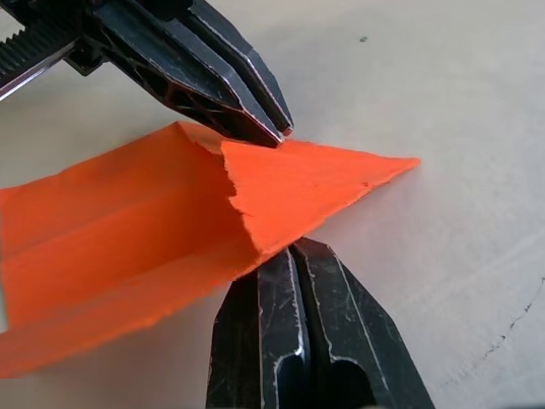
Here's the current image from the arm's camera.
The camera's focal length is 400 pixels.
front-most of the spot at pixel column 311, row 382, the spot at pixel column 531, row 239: the spot at pixel column 311, row 382
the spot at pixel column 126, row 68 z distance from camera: 13.3 cm
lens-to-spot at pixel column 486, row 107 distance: 15.6 cm
